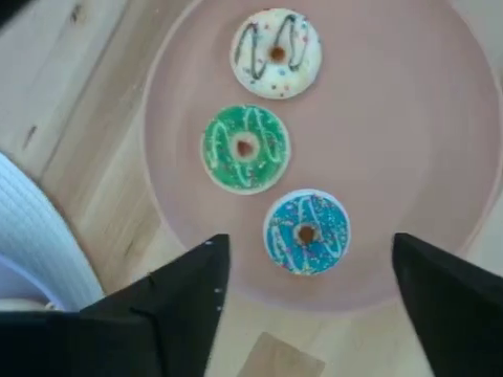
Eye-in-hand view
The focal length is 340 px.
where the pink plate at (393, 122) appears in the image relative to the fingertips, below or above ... above
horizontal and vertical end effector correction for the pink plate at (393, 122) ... right 54mm, up 26mm
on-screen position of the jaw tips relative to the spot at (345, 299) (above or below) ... above
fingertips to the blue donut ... 80mm
